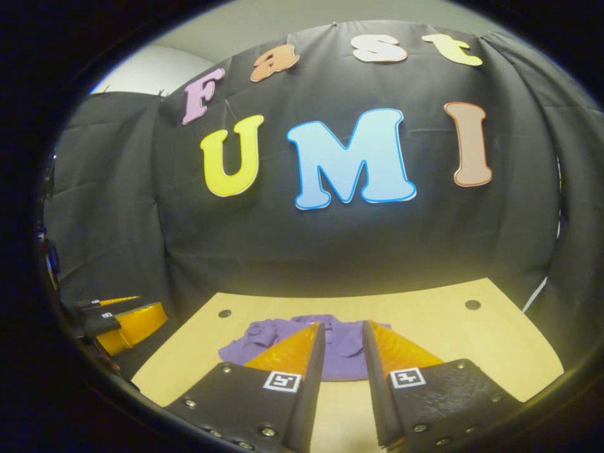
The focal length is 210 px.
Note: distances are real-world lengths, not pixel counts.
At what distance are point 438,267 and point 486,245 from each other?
215 millimetres

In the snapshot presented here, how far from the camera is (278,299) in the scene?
73.4 cm

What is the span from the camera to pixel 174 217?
80.7 cm

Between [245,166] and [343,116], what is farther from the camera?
[245,166]

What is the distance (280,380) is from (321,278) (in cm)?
64.9

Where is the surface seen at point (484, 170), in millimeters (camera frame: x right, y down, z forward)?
(571, -216, 426)

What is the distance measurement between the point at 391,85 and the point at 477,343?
912mm

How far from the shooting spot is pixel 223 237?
0.76 metres

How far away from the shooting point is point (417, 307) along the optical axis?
516 millimetres

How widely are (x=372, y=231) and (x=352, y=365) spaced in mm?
439

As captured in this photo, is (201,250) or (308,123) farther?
(201,250)

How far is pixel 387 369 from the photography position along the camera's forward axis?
6.9 cm

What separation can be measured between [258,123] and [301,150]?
21.8cm

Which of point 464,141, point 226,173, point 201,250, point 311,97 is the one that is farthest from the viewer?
point 201,250

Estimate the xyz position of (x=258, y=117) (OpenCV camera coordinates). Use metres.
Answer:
(-0.177, -0.439, 0.624)

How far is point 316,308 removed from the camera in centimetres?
63.8

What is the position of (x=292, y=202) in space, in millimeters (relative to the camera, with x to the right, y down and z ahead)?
(-31, -89, 651)

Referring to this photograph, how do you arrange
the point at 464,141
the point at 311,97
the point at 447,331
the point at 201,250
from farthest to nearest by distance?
the point at 201,250, the point at 311,97, the point at 464,141, the point at 447,331

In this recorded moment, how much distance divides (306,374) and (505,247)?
81.9cm

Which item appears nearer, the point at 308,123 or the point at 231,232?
the point at 308,123

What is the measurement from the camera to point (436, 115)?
0.44m

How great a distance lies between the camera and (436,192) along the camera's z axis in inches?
19.88

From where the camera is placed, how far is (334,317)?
0.53 meters
